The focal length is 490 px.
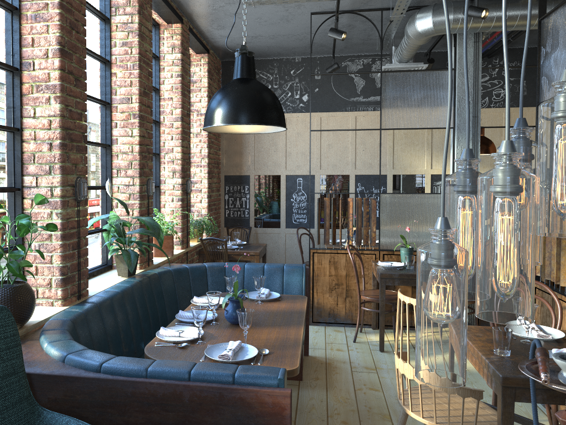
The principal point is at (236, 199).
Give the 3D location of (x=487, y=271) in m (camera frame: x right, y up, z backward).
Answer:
(0.37, -0.10, -0.72)

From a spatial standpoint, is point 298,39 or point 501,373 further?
point 298,39

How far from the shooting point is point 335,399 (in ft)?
11.3

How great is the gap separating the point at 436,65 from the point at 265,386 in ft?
19.8

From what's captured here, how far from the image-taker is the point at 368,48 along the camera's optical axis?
6521 millimetres

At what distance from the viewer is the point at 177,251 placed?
5083mm

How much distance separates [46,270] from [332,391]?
7.22 feet

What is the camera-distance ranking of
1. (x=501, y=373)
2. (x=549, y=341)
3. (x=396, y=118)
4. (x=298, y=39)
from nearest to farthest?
1. (x=501, y=373)
2. (x=549, y=341)
3. (x=396, y=118)
4. (x=298, y=39)

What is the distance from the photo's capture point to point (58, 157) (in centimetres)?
278

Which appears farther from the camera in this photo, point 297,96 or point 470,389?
point 297,96

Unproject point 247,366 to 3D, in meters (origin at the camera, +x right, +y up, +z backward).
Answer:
(0.04, -0.65, -1.89)

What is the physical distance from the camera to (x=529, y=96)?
6.42 meters

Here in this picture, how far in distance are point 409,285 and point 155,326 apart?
2275 mm

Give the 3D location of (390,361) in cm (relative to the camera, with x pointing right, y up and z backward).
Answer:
(133, -139, -419)

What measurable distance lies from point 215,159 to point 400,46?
109 inches

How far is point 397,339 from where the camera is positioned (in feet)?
7.95

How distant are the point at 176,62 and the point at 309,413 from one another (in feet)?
11.9

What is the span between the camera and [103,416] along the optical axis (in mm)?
1866

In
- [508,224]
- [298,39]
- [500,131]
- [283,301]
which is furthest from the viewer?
[500,131]

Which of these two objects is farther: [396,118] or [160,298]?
[396,118]

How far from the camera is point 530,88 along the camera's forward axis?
6.42m

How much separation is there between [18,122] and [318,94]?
487 centimetres

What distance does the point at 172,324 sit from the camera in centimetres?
300
